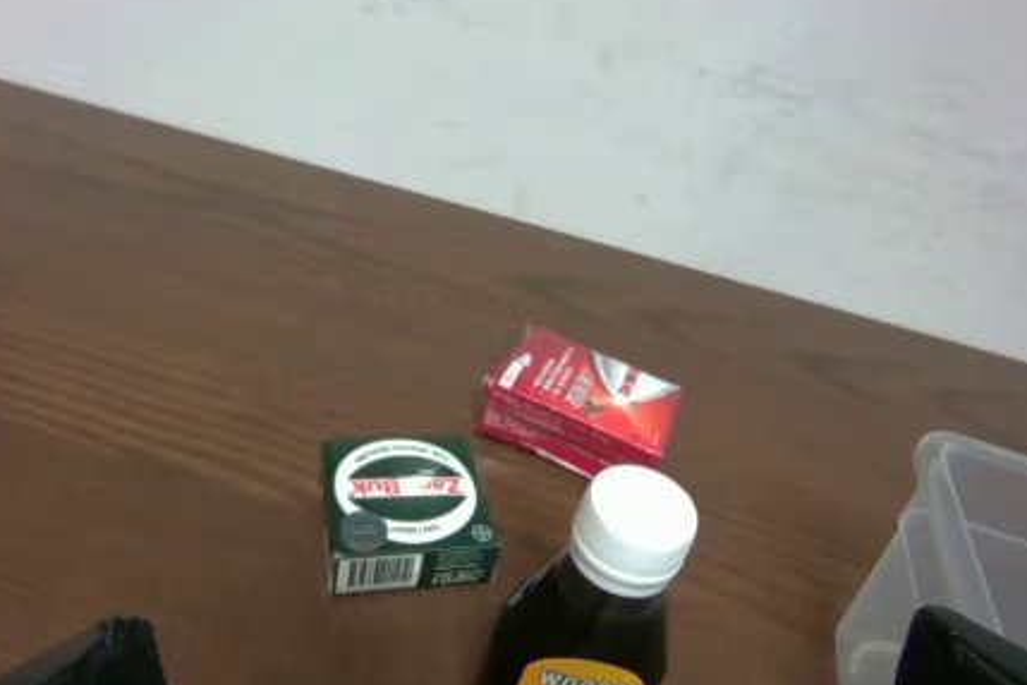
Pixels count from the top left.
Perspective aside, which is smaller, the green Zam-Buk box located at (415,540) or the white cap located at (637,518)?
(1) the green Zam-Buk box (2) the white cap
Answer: 2
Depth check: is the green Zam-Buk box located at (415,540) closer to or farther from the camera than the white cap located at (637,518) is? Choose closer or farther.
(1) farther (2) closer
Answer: 1
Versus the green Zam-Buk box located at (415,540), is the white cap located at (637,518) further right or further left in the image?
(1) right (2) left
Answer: 1
